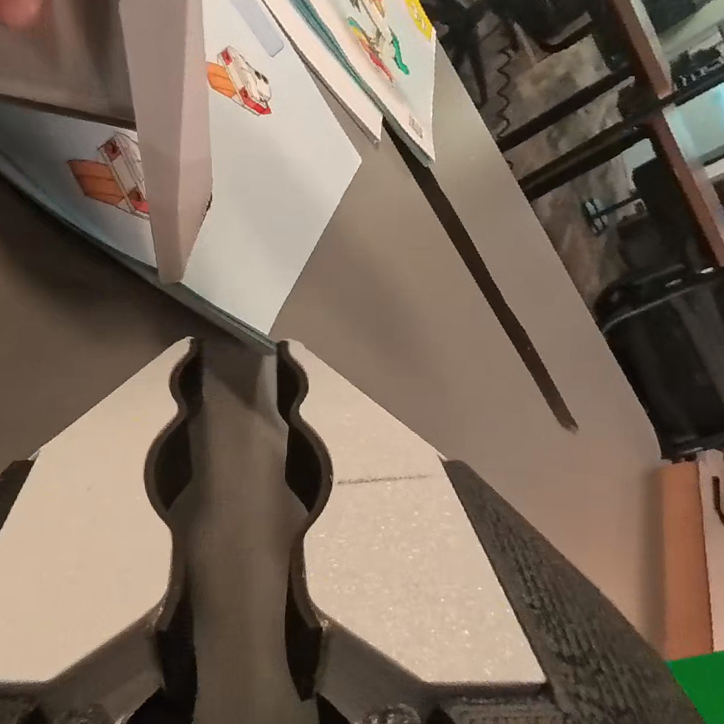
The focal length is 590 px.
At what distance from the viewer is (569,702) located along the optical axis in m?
0.066

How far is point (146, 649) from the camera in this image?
64mm

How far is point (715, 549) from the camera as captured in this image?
0.466 meters

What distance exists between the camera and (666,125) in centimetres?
194.8

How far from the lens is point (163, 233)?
5.28 inches

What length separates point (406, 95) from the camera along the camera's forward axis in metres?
0.365

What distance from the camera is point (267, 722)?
14.0 centimetres

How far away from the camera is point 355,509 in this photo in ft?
0.284
